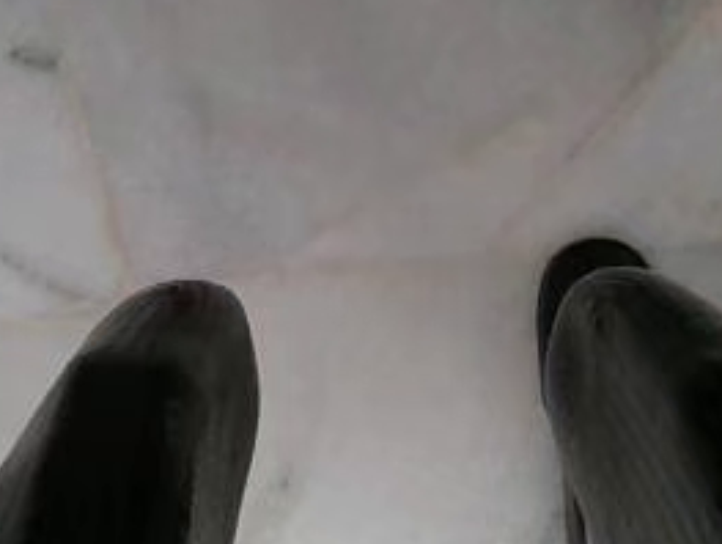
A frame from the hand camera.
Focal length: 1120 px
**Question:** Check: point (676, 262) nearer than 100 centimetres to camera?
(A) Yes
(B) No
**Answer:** A

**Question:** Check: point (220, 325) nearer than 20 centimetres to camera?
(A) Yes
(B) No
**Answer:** A

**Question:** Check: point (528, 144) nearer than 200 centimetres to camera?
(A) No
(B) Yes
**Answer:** B

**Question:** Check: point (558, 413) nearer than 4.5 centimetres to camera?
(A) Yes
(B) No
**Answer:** B

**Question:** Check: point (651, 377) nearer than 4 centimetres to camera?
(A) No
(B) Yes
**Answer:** A

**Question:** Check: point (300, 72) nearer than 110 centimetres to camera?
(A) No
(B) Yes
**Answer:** B

